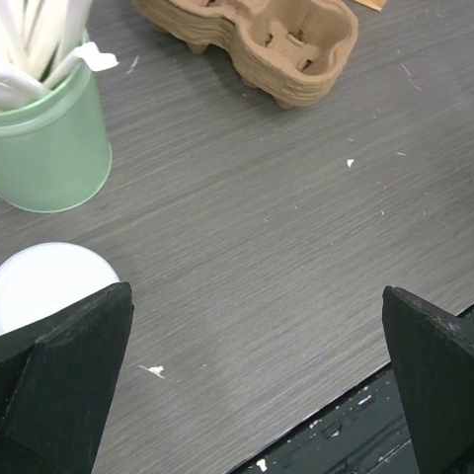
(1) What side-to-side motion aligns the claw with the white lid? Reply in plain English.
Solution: Roughly 146 mm to the left.
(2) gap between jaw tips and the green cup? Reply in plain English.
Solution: The gap is 194 mm.
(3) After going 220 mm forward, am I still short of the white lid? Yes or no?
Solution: no
